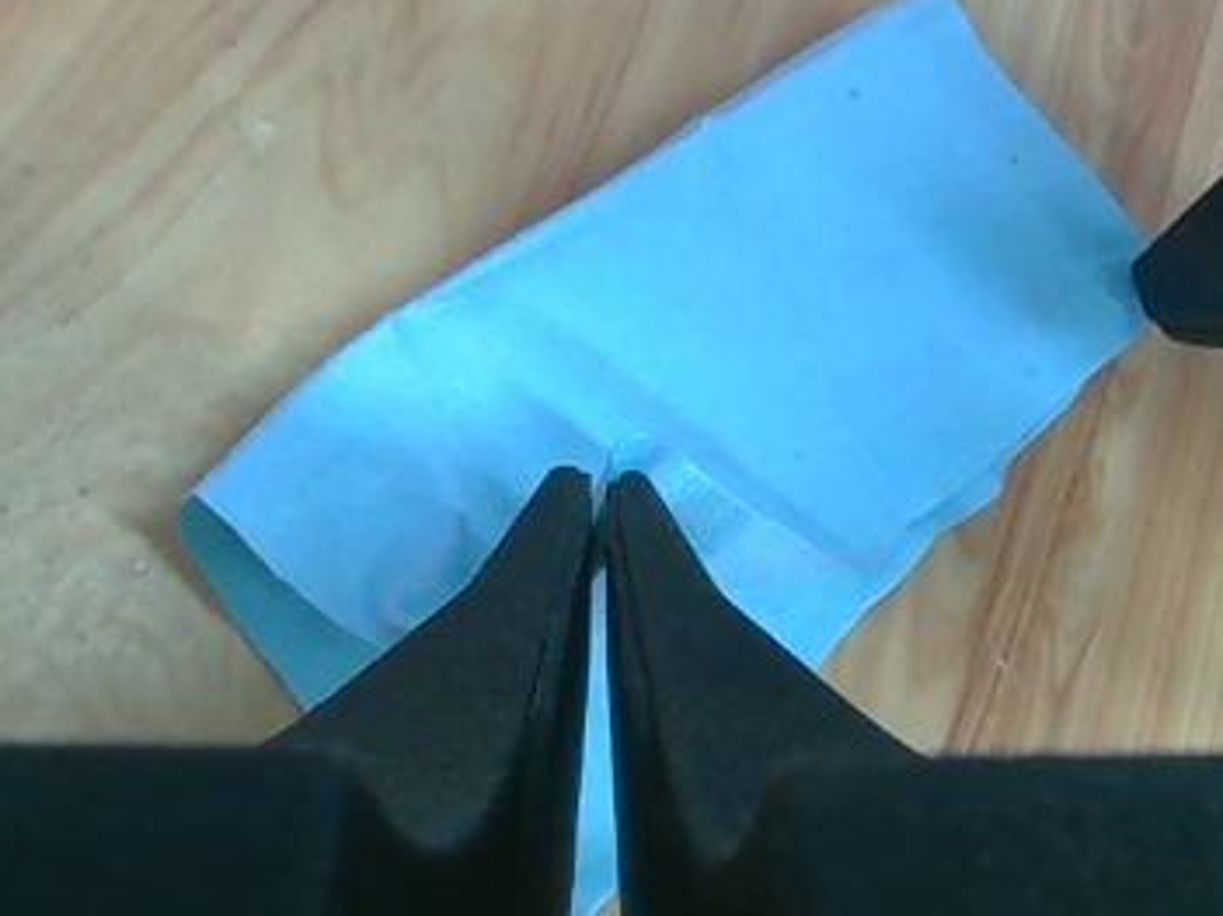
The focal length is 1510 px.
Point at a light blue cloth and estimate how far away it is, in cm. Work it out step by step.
Pixel: (813, 318)
Edges: (552, 217), (829, 652)
Apparent size = √((829 − 552)² + (652 − 217)²) = 516 px
True size ≈ 6.6 cm
Distance from the camera = focal length × true size / apparent size = 1510 × 6.6 / 516 = 19.3 cm
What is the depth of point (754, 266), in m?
0.20
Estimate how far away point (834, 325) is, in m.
0.21
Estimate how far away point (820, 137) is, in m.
0.21
